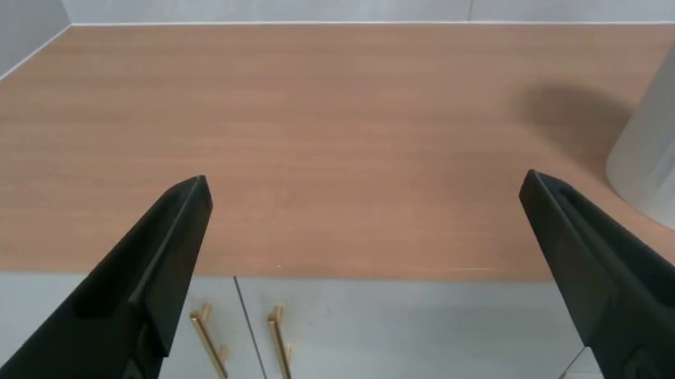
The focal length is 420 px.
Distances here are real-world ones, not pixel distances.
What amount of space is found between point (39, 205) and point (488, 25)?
816 mm

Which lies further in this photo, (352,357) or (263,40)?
(263,40)

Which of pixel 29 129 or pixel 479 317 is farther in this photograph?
pixel 29 129

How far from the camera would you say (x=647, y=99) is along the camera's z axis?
41.2cm

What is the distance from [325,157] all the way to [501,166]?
8.07 inches

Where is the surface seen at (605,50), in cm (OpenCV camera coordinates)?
(47.5, -24.5, 73.6)

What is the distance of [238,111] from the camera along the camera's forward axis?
58.1cm

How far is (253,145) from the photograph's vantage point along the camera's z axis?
1.710 feet

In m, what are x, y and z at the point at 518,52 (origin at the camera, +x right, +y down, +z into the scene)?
(0.318, -0.242, 0.737)

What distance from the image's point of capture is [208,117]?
1.869ft

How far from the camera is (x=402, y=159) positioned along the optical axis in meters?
0.496

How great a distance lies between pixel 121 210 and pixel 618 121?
0.628 m

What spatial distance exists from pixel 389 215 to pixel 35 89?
1.932 feet

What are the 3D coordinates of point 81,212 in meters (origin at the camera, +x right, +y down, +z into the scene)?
(-0.268, 0.024, 0.435)

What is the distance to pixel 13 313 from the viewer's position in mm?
442

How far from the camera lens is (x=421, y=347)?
502 mm

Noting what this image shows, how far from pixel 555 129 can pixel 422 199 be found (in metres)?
0.236

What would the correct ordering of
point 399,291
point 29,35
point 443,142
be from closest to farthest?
point 399,291
point 443,142
point 29,35

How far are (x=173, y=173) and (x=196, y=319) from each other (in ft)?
0.544

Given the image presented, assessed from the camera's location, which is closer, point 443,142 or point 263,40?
point 443,142

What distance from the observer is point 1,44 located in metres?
0.682

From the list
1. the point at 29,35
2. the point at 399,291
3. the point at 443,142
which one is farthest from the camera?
the point at 29,35

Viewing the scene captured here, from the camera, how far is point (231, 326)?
0.464m
